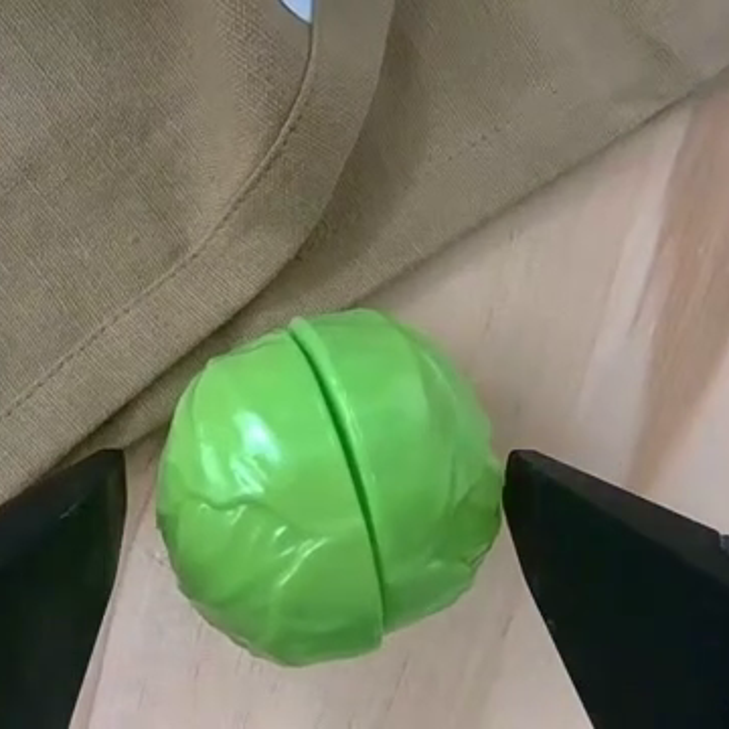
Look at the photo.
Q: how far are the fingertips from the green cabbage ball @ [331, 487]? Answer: Something like 23 millimeters.
